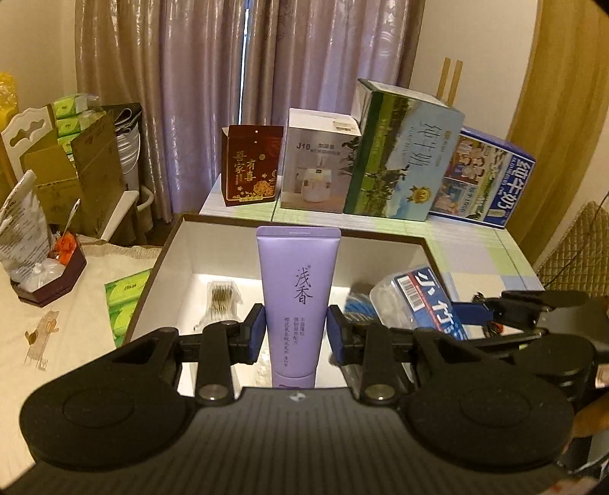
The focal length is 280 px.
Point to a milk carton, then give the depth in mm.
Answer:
[403,152], 503 mm

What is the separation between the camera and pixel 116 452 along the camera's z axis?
1.38 inches

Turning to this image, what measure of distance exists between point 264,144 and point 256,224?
0.703 ft

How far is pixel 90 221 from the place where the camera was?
79.8 centimetres

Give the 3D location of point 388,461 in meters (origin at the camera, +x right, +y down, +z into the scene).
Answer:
(0.017, 0.041, 0.039)

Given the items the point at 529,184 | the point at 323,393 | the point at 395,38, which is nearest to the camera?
the point at 323,393

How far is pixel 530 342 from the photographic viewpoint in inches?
4.36

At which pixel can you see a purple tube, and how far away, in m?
(296, 300), 0.127 m

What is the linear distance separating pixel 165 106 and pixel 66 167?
2.321 feet

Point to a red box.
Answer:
(252, 165)

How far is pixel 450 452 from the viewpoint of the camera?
0.123 ft

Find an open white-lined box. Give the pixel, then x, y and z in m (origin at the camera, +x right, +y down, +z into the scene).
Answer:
(380, 255), at (0.118, 0.018, 0.397)

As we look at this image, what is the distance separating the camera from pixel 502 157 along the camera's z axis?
0.529 metres

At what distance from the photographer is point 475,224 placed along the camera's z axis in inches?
25.77

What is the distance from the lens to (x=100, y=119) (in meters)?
0.791

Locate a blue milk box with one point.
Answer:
(483, 178)

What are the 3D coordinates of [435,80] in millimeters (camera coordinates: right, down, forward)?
(572, -675, 948)

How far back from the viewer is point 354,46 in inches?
43.35

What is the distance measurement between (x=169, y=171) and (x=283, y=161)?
1.185 meters

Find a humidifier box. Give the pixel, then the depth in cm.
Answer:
(319, 163), 52.1 cm

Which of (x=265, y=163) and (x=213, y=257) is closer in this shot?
(x=213, y=257)

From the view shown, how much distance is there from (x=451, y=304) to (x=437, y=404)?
0.585 ft

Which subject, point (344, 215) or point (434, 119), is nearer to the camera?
point (434, 119)
